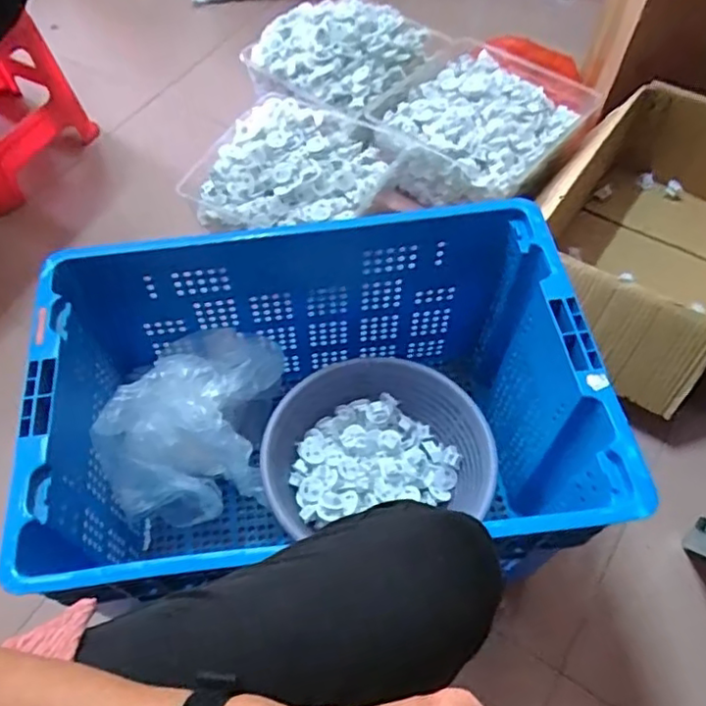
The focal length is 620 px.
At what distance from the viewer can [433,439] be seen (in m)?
0.878

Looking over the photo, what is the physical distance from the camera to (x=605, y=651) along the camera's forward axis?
811 mm

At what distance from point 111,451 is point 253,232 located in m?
0.312

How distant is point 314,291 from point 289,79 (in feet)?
1.850

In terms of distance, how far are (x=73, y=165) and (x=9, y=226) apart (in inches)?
7.82

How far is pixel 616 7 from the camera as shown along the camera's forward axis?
1208mm

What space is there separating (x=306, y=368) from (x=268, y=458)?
0.637 ft

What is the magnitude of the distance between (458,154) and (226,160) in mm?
396

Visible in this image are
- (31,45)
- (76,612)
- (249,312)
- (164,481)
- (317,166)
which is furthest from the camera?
(31,45)

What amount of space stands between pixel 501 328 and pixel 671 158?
58.7 centimetres

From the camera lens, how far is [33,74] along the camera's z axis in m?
1.355

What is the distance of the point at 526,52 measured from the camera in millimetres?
1321

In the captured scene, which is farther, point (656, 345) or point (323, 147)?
point (323, 147)

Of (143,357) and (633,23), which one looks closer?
(143,357)

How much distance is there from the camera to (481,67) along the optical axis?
47.64 inches

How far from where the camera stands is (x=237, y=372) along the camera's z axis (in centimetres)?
79.4

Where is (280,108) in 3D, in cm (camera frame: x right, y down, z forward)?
(-12.6, -41.4, 108.7)

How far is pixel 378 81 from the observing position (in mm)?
1163

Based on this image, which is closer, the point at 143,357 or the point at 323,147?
the point at 143,357

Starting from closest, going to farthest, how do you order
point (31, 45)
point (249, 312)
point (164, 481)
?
1. point (164, 481)
2. point (249, 312)
3. point (31, 45)

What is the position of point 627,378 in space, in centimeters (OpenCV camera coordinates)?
(38.4, 4.0, 90.1)

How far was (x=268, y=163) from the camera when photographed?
104.8 centimetres

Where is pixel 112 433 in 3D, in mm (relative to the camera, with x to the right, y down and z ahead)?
(-279, 94, 693)
